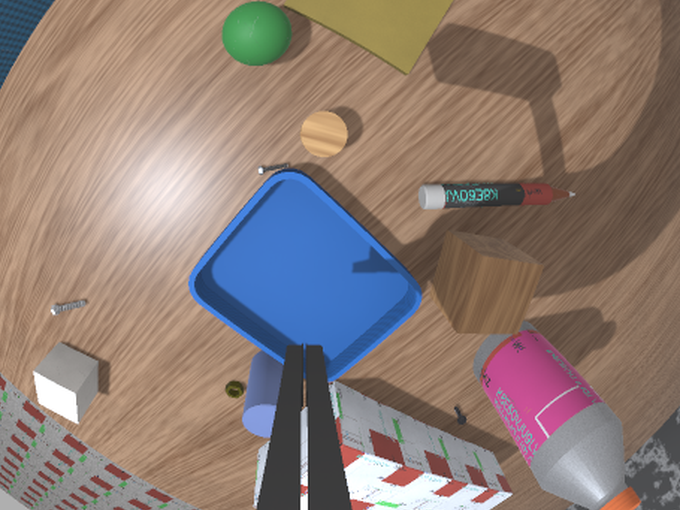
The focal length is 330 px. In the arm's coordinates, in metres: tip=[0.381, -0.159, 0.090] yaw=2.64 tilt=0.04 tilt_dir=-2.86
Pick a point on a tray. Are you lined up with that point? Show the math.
Tray: at (304, 275)
Going straight down, the gripper lands at: (301, 278)
Gap right in the image ≈ 0.001 m
Gap up in the image ≈ 0.002 m
Image right, in the arm's axes = (cos(yaw), sin(yaw)) = (cos(2.64), sin(2.64)) = (-0.877, 0.481)
Image up, in the arm's axes = (-sin(yaw), cos(yaw)) = (-0.481, -0.877)
Move = gap right · image right + gap up · image up = 0.001 · (-0.877, 0.481) + 0.002 · (-0.481, -0.877) = (-0.002, -0.001) m
Target = tip + move = (0.381, -0.159) + (-0.002, -0.001) = (0.379, -0.160) m
Distance to move = √((-0.002)² + (-0.001)²) = 0.002 m
Lined up (within 0.02 m)? 0.002 < 0.02, so yes
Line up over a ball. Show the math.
Ball: at (256, 33)
Going straight down, the gripper lands at: (301, 278)
Gap right in the image ≈ -0.022 m
Gap up in the image ≈ 0.140 m
Image right, in the arm's axes = (cos(yaw), sin(yaw)) = (cos(2.64), sin(2.64)) = (-0.877, 0.481)
Image up, in the arm's axes = (-sin(yaw), cos(yaw)) = (-0.481, -0.877)
Move = gap right · image right + gap up · image up = -0.022 · (-0.877, 0.481) + 0.140 · (-0.481, -0.877) = (-0.048, -0.133) m
Target = tip + move = (0.381, -0.159) + (-0.048, -0.133) = (0.333, -0.292) m
Distance to move = √((-0.048)² + (-0.133)²) = 0.141 m
Already lined up (within 0.02 m)? 0.141 ≥ 0.02, so no
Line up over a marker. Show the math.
Marker: at (487, 195)
Going straight down, the gripper lands at: (301, 278)
Gap right in the image ≈ 0.115 m
Gap up in the image ≈ 0.059 m
Image right, in the arm's axes = (cos(yaw), sin(yaw)) = (cos(2.64), sin(2.64)) = (-0.877, 0.481)
Image up, in the arm's axes = (-sin(yaw), cos(yaw)) = (-0.481, -0.877)
Move = gap right · image right + gap up · image up = 0.115 · (-0.877, 0.481) + 0.059 · (-0.481, -0.877) = (-0.129, 0.004) m
Target = tip + move = (0.381, -0.159) + (-0.129, 0.004) = (0.252, -0.155) m
Distance to move = √((-0.129)² + 0.004²) = 0.129 m
Already lined up (within 0.02 m)? 0.129 ≥ 0.02, so no
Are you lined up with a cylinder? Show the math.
Cylinder: at (262, 394)
Going straight down, the gripper lands at: (301, 278)
Gap right in the image ≈ -0.026 m
Gap up in the image ≈ -0.057 m
Image right, in the arm's axes = (cos(yaw), sin(yaw)) = (cos(2.64), sin(2.64)) = (-0.877, 0.481)
Image up, in the arm's axes = (-sin(yaw), cos(yaw)) = (-0.481, -0.877)
Move = gap right · image right + gap up · image up = -0.026 · (-0.877, 0.481) + (-0.057) · (-0.481, -0.877) = (0.050, 0.037) m
Target = tip + move = (0.381, -0.159) + (0.050, 0.037) = (0.431, -0.122) m
Distance to move = √(0.050² + 0.037²) = 0.062 m
Lined up (within 0.02 m)? 0.062 ≥ 0.02, so no
